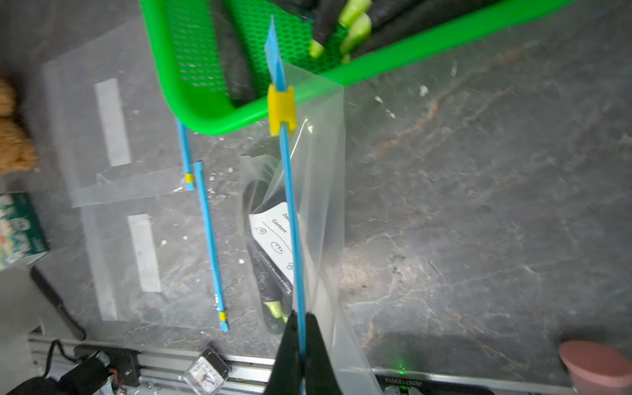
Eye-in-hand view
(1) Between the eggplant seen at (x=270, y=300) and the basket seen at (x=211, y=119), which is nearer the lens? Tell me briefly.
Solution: The basket is the nearer one.
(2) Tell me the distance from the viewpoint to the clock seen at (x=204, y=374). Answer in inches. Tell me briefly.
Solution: Looks like 14.6 inches.
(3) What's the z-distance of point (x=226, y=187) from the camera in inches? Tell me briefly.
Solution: Estimated at 13.4 inches.
